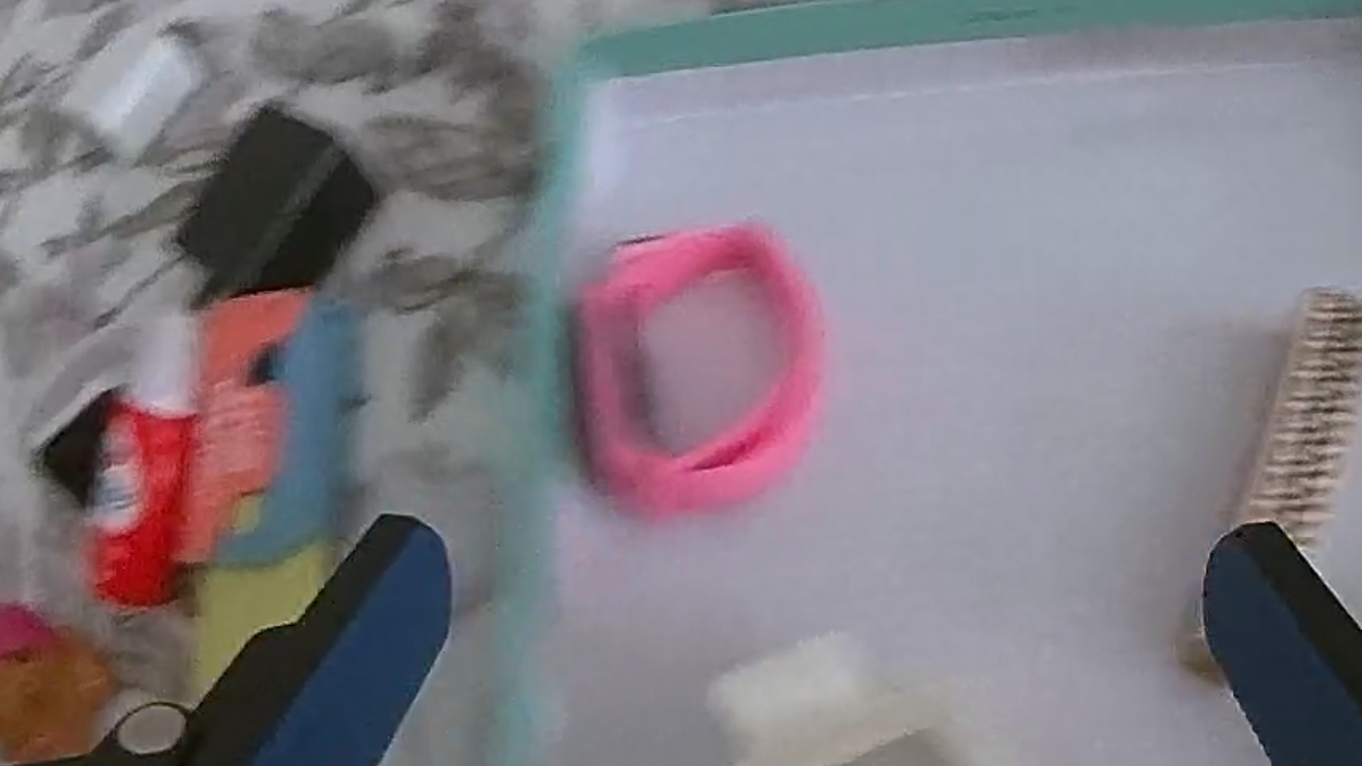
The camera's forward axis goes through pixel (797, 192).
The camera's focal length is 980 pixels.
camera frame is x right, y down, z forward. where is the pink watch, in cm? (-1.3, 4.0, 18.4)
